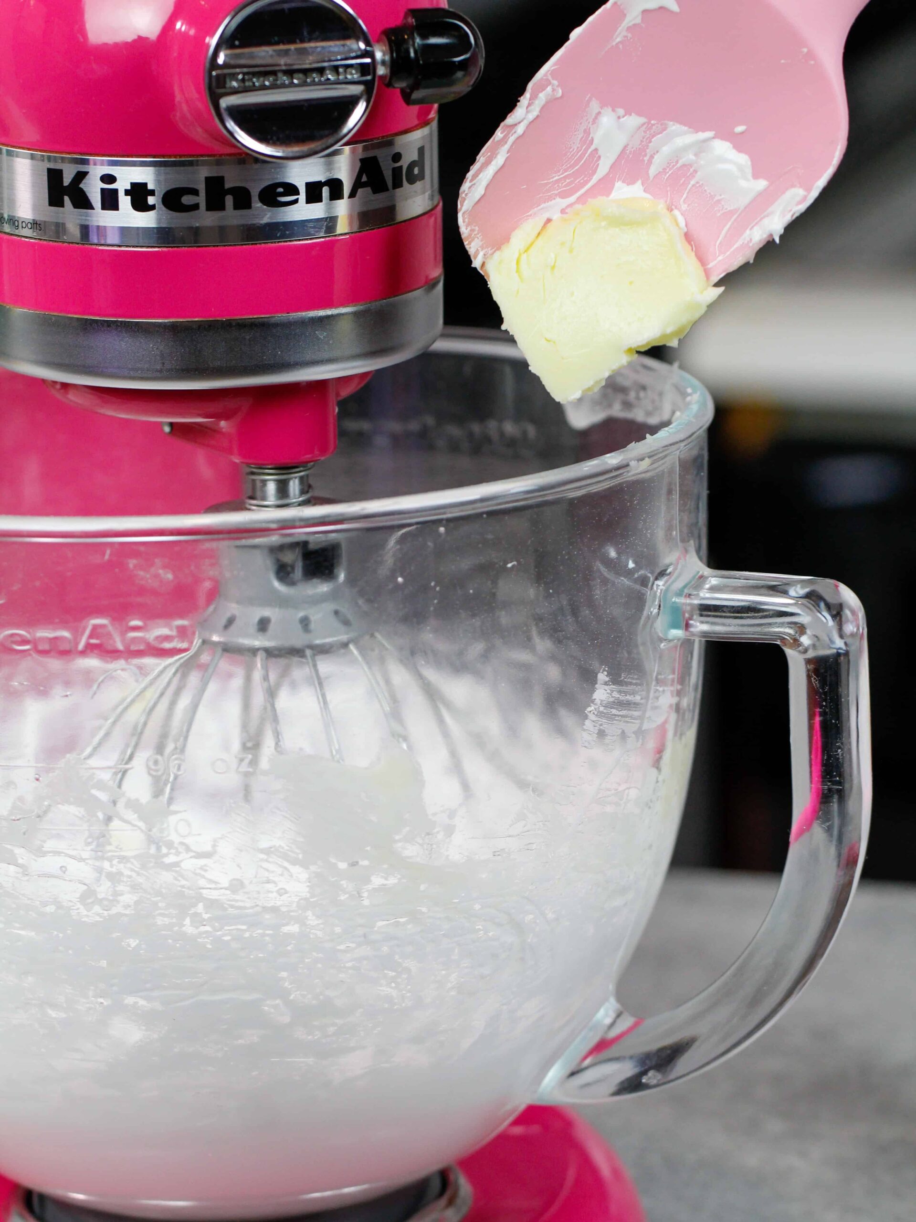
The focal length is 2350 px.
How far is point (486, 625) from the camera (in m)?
0.574
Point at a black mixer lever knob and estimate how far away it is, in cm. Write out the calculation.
Position in the image: (434, 57)
Edges: (401, 93), (469, 21)
Size in the image = √((469 − 401)² + (93 − 21)²) = 99 px
Physical size ≈ 2.3 cm
Distance from the camera = focal length × physical size ÷ size in the image = 2350 × 2.3 ÷ 99 = 54.6 cm
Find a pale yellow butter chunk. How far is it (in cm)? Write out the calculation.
Position in the image: (597, 289)
Edges: (507, 325), (693, 252)
Size in the image = √((693 − 507)² + (325 − 252)²) = 200 px
Physical size ≈ 5.0 cm
Distance from the camera = focal length × physical size ÷ size in the image = 2350 × 5.0 ÷ 200 = 58.8 cm
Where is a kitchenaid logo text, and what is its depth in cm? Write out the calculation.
Position in the image: (227, 188)
Edges: (48, 199), (425, 177)
Size in the image = √((425 − 48)² + (199 − 177)²) = 378 px
Physical size ≈ 8.9 cm
Distance from the camera = focal length × physical size ÷ size in the image = 2350 × 8.9 ÷ 378 = 55.3 cm
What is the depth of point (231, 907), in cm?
56.1
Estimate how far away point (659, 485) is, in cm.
59.4
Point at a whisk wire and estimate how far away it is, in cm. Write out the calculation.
Position in the image: (188, 726)
Edges: (165, 803), (217, 645)
Size in the image = √((217 − 165)² + (803 − 645)²) = 166 px
Physical size ≈ 4.5 cm
Distance from the camera = focal length × physical size ÷ size in the image = 2350 × 4.5 ÷ 166 = 63.7 cm
